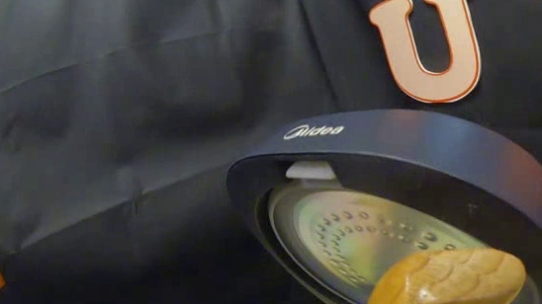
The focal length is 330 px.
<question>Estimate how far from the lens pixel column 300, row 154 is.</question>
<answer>12.6 cm</answer>
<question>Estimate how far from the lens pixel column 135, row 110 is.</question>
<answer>80.2 cm</answer>
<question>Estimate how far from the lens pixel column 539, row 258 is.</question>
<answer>7.2 cm</answer>
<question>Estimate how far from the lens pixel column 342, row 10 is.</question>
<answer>76.4 cm</answer>
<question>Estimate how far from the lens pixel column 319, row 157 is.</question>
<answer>11.9 cm</answer>
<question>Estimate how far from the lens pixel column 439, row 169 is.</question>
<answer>8.6 cm</answer>
